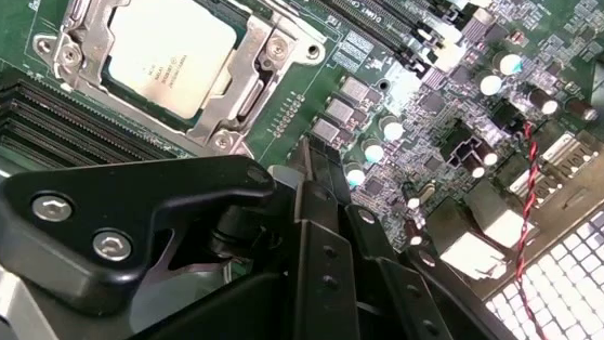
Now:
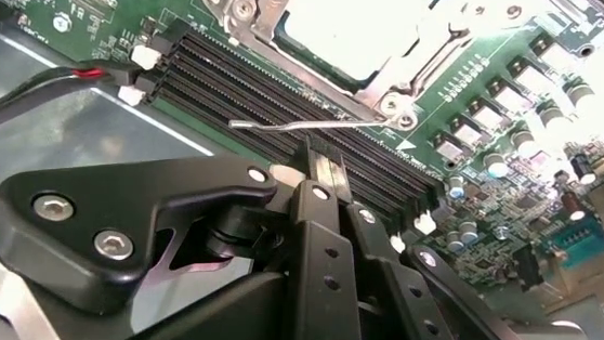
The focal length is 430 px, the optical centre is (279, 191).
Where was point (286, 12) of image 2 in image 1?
[108, 57]
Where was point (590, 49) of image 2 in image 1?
[386, 83]
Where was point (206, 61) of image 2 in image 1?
[45, 108]
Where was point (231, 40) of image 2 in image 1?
[63, 86]
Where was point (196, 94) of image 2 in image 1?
[40, 141]
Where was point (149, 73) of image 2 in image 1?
out of view
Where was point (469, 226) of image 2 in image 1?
hidden
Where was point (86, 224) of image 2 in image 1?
on the gripper
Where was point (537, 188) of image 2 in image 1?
[380, 219]
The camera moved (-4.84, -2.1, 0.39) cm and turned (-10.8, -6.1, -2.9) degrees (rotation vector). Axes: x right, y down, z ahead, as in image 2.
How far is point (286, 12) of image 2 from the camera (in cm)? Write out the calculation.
In image 1: (108, 57)
Lens distortion: small
With the camera's turn undone = (108, 57) rotated by (10.8, 6.1, 2.9) degrees = (157, -40)
Shift in x = 157 - 286 = -129 px
Pixels from centre = 157 - 279 = -122 px
Depth = (focal length * move right - pixels from centre * move ahead) / shift = (430 * (-4.84) - (-122) * 0.39) / (-129) = (-2081.2 - (-47.58)) / (-129) = -2033.62 / (-129) = 15.8 cm
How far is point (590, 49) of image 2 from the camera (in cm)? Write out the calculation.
In image 1: (386, 83)
Lens distortion: small
With the camera's turn undone = (386, 83) rotated by (10.8, 6.1, 2.9) degrees = (454, -7)
Shift in x = 454 - 590 = -136 px
Pixels from centre = 454 - 279 = 175 px
Depth = (focal length * move right - pixels from centre * move ahead) / shift = (430 * (-4.84) - 175 * 0.39) / (-136) = (-2081.2 - 68.25) / (-136) = -2149.45 / (-136) = 15.8 cm
